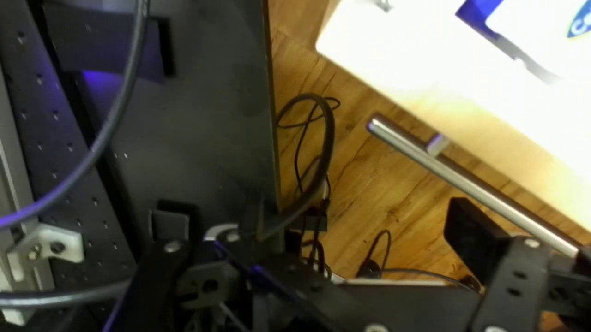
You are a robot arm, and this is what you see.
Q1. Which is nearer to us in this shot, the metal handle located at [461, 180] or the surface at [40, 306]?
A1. the metal handle located at [461, 180]

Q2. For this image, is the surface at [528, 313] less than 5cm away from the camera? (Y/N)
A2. N

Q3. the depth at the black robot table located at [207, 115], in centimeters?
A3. 23.3cm

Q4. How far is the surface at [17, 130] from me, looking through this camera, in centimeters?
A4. 25.2cm

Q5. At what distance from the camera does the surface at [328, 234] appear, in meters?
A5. 1.251m

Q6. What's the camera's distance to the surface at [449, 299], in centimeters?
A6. 9.1cm

